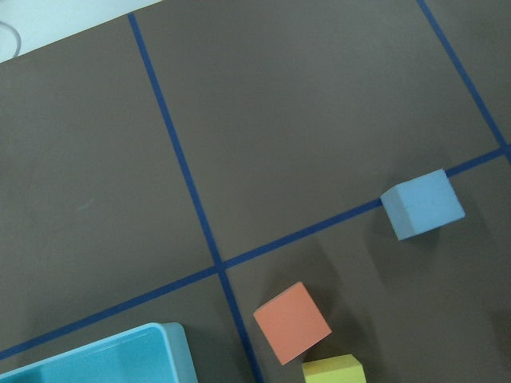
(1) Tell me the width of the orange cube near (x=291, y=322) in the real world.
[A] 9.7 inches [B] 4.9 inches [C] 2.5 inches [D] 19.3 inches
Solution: [C] 2.5 inches
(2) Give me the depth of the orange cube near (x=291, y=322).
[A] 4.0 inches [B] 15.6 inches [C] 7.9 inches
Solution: [B] 15.6 inches
